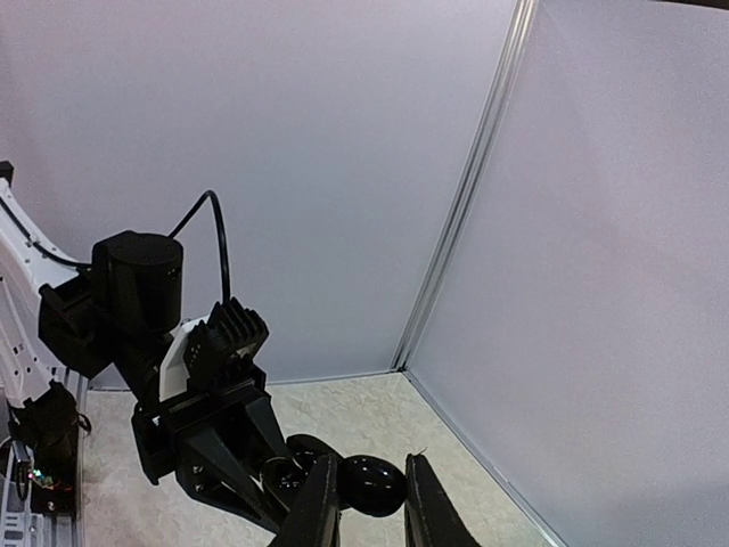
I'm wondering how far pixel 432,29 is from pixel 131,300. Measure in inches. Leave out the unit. 26.4
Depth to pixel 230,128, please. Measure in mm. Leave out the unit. 550
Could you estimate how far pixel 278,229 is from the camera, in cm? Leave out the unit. 67.0
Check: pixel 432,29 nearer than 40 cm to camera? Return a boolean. False
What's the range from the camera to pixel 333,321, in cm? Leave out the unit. 82.8
